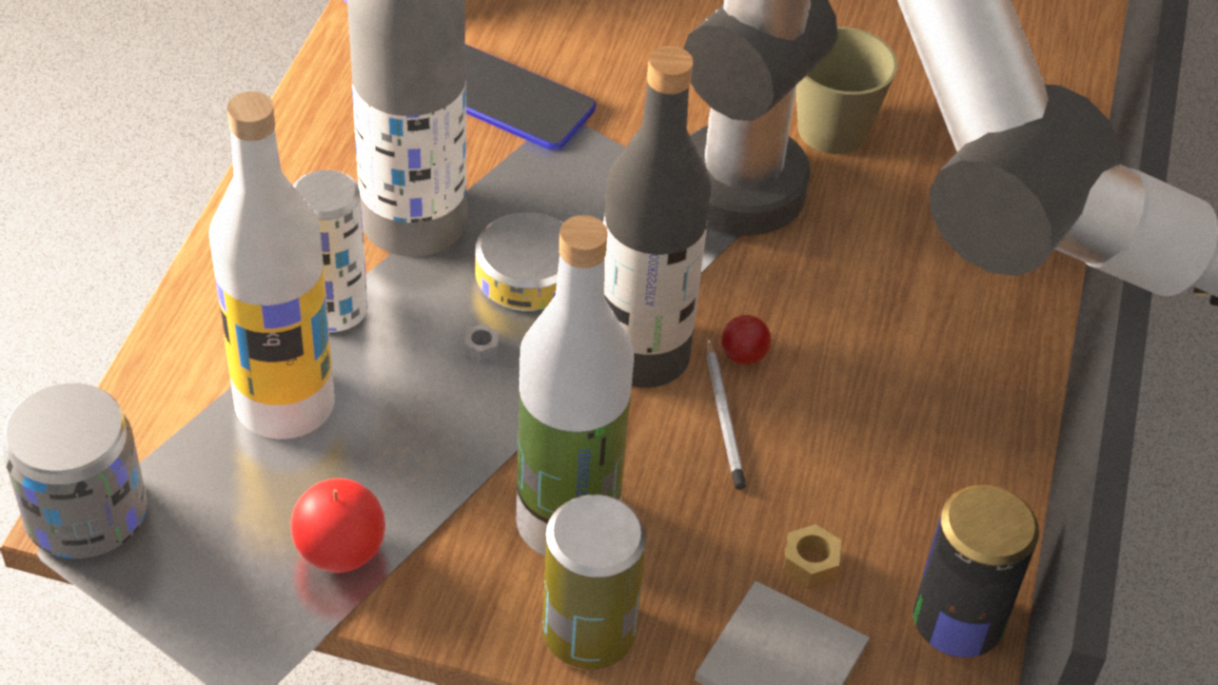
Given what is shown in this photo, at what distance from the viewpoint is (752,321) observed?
1.52m

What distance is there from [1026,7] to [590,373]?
803 millimetres

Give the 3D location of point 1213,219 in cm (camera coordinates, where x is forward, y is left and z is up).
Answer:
(126.9, -39.5, 8.1)

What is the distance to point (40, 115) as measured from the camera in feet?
8.56

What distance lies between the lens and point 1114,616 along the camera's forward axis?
2.16 meters

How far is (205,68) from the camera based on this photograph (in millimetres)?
2687

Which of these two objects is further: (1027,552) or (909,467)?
(909,467)

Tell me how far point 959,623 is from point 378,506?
0.41 metres

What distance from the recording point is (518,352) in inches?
60.55

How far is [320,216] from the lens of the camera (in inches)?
56.79

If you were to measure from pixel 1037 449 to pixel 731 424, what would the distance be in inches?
9.39

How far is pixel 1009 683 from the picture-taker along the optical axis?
1.36m

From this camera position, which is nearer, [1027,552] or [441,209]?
[1027,552]

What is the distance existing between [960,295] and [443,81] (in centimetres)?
46.5

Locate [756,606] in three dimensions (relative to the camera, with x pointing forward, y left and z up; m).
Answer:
(1.382, -0.105, -0.188)

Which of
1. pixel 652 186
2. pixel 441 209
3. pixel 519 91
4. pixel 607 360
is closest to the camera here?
pixel 607 360

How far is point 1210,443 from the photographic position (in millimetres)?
2331
